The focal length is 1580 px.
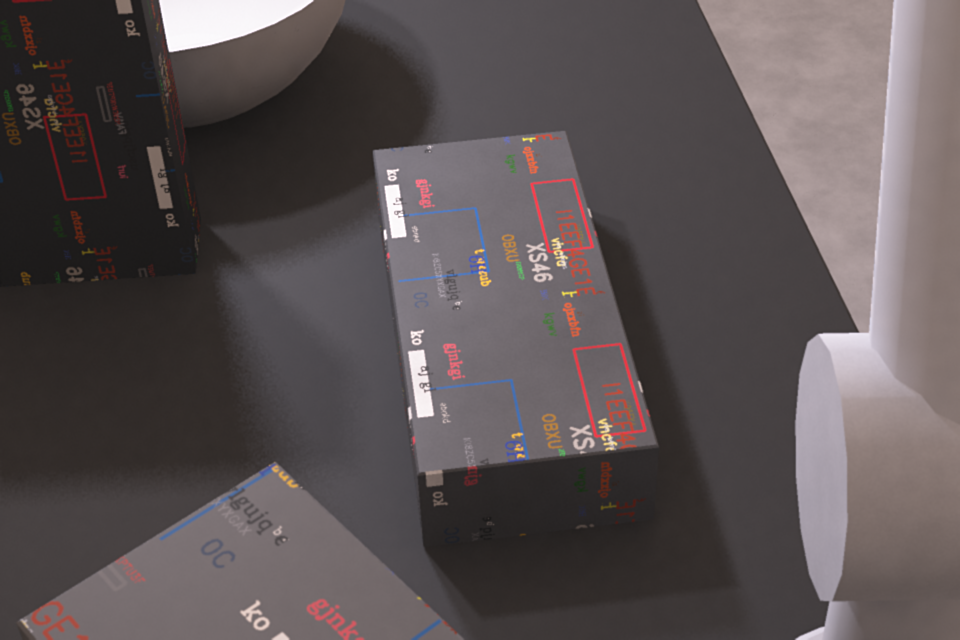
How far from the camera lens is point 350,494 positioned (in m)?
0.59

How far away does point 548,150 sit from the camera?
0.68 meters

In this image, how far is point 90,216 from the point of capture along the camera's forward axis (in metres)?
0.66

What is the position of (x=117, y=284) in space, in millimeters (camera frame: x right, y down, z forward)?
(-157, -15, 687)

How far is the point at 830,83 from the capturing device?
2.27 metres

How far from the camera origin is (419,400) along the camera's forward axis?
574 millimetres

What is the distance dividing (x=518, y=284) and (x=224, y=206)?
173 millimetres

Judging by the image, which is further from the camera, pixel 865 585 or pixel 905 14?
pixel 865 585

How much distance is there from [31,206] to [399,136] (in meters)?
0.18

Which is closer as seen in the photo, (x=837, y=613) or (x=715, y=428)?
(x=837, y=613)

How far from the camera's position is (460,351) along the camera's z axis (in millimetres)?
592

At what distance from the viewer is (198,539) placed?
31.8 cm

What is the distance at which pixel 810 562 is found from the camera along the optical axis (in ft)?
1.34

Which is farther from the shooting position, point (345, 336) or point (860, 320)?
point (860, 320)

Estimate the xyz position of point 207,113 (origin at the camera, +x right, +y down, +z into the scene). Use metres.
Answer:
(-0.126, -0.095, 0.730)

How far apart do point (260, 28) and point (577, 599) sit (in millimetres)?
297

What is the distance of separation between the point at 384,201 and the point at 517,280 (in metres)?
0.07

